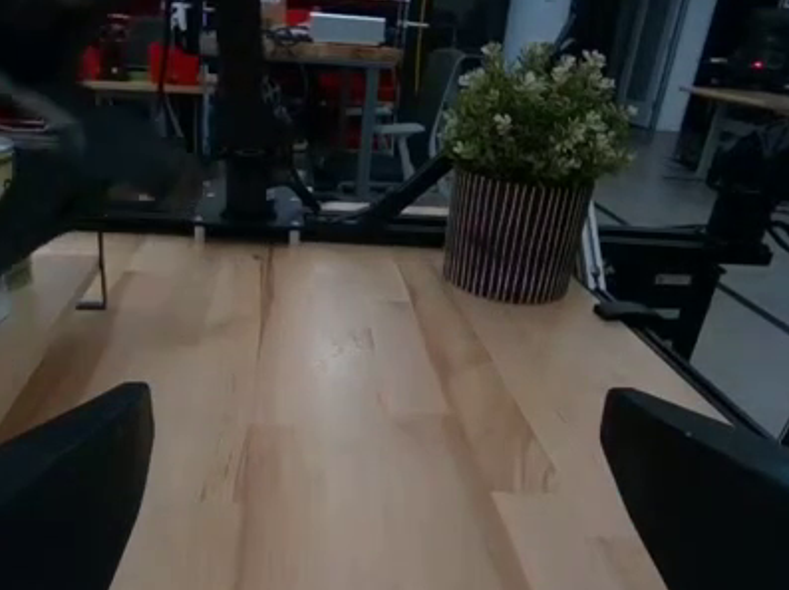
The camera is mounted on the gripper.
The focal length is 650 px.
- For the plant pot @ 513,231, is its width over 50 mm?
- Yes
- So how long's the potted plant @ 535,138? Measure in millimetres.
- It measures roughly 232 mm.
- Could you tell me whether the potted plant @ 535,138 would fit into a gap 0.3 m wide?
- Yes
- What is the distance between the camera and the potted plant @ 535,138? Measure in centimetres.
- It's roughly 54.9 cm from the lens.
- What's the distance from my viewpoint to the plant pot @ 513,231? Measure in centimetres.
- 58.2 cm or so.
